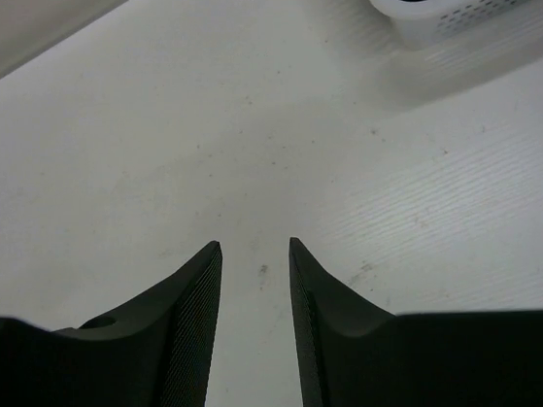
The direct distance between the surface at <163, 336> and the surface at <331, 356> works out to 0.03m.
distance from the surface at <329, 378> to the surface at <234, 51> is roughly 0.44m
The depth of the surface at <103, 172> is 0.47m.
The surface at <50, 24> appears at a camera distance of 0.55m.
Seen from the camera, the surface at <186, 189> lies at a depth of 0.42m.
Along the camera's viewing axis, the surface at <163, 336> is 0.08m out.
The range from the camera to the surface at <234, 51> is 0.45m.
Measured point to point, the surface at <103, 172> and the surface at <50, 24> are 0.27m apart.
